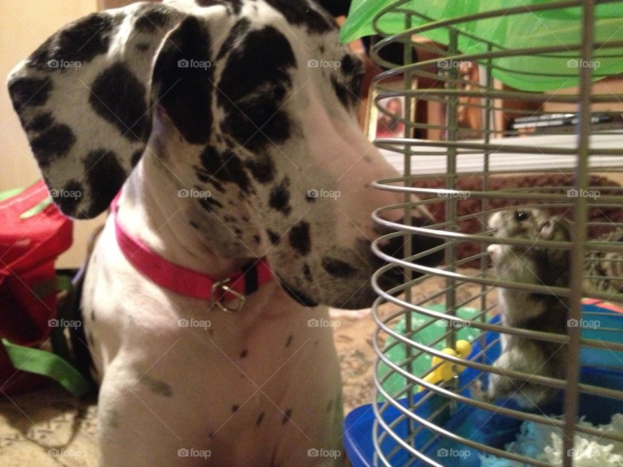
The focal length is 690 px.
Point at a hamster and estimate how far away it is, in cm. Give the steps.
Pixel: (528, 305)
Edge pixels: (524, 407), (532, 208)
Span in the image = √((532 - 524)² + (407 - 208)²) = 199 px
Real span ≈ 11.2 cm
Distance from the camera = focal length · real span / span in the image = 690 · 11.2 / 199 = 38.8 cm
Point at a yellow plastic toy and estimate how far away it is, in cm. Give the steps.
Pixel: (447, 365)
Edge pixels: (418, 391), (469, 343)
Span in the image = √((469 - 418)² + (391 - 343)²) = 70 px
Real span ≈ 4.0 cm
Distance from the camera = focal length · real span / span in the image = 690 · 4.0 / 70 = 39.4 cm
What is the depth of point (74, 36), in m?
0.362
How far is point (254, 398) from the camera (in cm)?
40.5
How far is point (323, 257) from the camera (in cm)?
34.4
